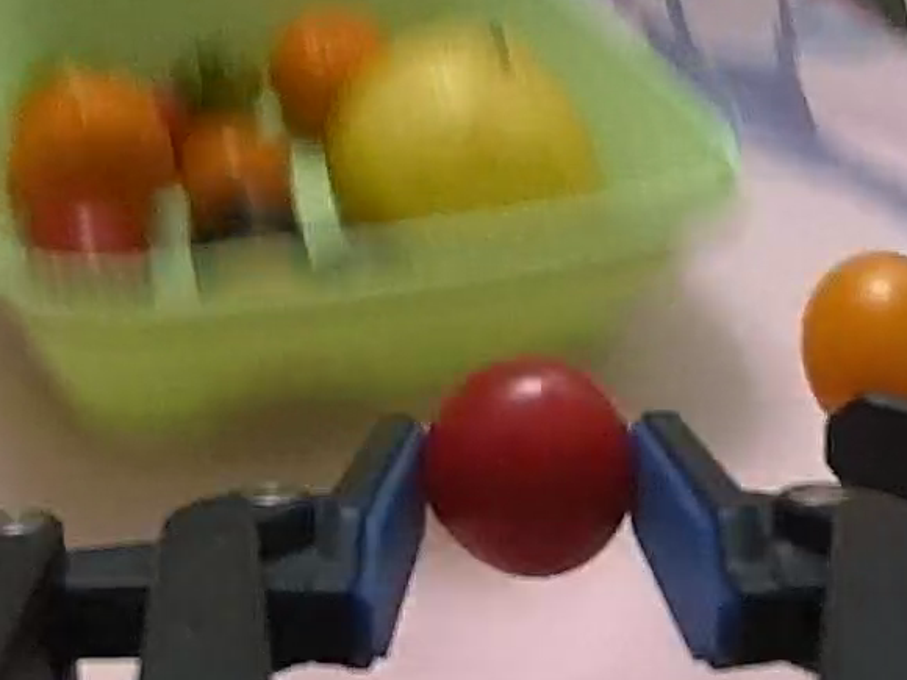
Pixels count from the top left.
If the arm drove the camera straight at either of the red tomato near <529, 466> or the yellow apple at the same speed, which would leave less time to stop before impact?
the red tomato
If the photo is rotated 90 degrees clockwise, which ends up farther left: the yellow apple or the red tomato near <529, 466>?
the red tomato
